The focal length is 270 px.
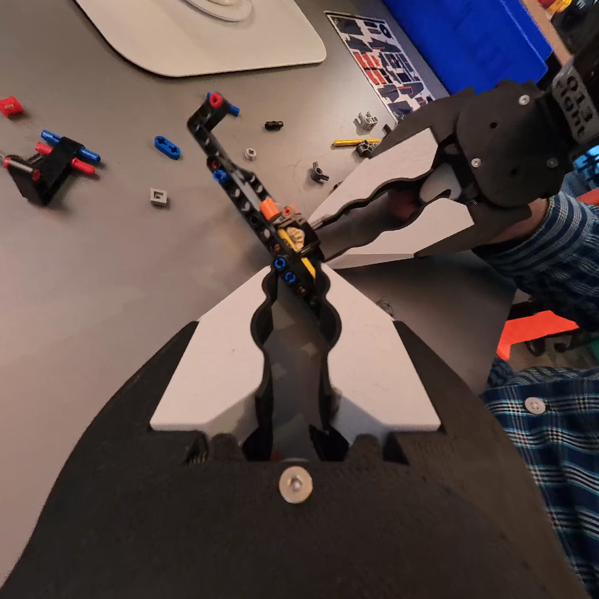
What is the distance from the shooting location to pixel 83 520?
0.159 ft

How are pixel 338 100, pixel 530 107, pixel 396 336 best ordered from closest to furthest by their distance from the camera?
1. pixel 396 336
2. pixel 530 107
3. pixel 338 100

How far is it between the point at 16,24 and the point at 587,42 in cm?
28.0

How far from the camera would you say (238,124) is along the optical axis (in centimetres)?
20.3

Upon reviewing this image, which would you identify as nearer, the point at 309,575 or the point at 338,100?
the point at 309,575

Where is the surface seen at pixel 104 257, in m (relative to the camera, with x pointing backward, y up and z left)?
(-0.135, 0.021, 0.096)

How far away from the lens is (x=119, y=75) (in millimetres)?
166

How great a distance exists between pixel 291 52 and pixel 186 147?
0.174 m

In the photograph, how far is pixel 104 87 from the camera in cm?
16.0

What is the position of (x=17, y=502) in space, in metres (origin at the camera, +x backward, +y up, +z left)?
(-0.099, -0.073, 0.101)

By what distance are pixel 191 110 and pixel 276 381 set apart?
0.191 meters

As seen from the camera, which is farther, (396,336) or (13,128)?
(13,128)

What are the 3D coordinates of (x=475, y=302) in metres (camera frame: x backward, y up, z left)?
(-0.299, -0.003, -0.192)

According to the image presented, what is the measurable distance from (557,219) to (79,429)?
0.348 metres

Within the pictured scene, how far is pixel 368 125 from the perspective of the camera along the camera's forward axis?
285 mm

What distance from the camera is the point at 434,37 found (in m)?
0.418

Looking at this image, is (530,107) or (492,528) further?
(530,107)

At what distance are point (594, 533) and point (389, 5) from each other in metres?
0.646

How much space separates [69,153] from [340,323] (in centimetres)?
15.5

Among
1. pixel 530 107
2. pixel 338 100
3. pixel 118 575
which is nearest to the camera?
pixel 118 575

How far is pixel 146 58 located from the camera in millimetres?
175

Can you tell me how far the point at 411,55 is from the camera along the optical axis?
16.54 inches

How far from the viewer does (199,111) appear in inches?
5.17
